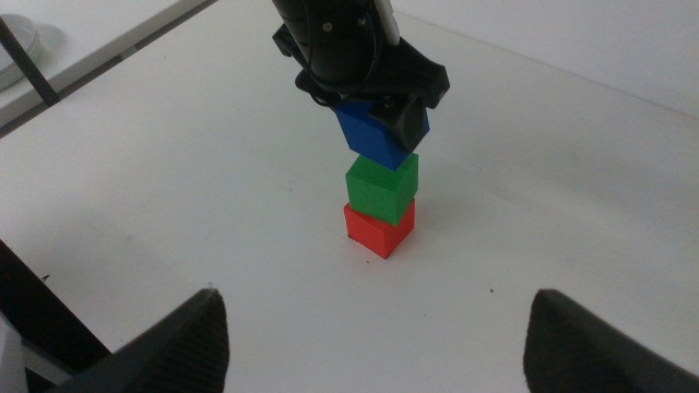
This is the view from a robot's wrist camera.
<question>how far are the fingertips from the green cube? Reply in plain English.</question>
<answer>From the fingertips, the distance to the green cube comes to 307mm.</answer>
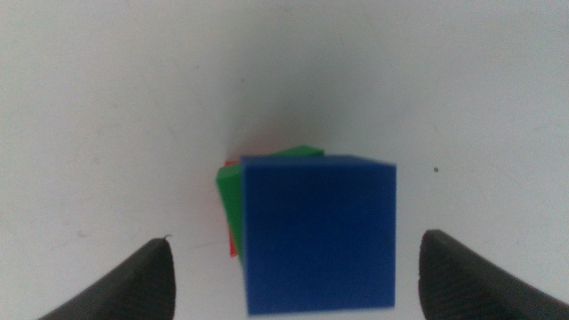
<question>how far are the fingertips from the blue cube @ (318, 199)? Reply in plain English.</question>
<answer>From the fingertips, the distance to the blue cube comes to 24mm.</answer>
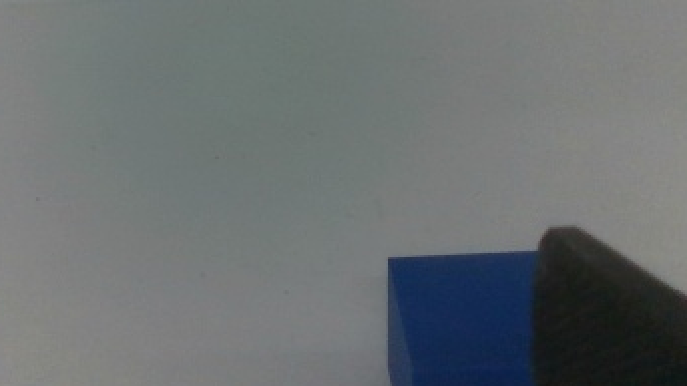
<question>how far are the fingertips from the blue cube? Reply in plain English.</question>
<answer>From the fingertips, the distance to the blue cube comes to 188mm.</answer>
